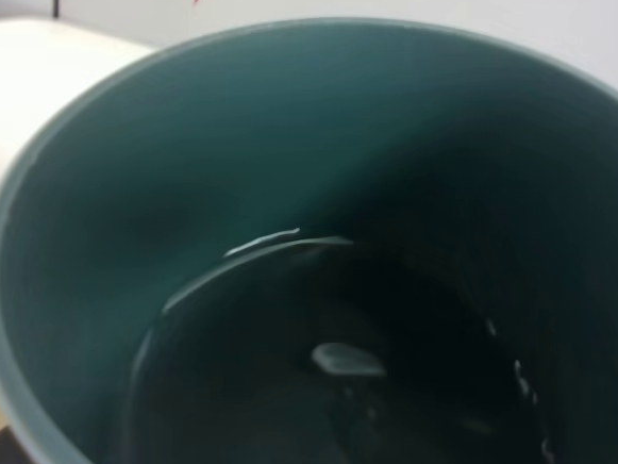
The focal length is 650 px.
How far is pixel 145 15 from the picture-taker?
314 mm

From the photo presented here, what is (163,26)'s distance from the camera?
0.32m

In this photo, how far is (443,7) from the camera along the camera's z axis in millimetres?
328

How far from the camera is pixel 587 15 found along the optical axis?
12.28 inches

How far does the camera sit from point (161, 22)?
0.32 m

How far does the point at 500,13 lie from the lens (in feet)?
1.06
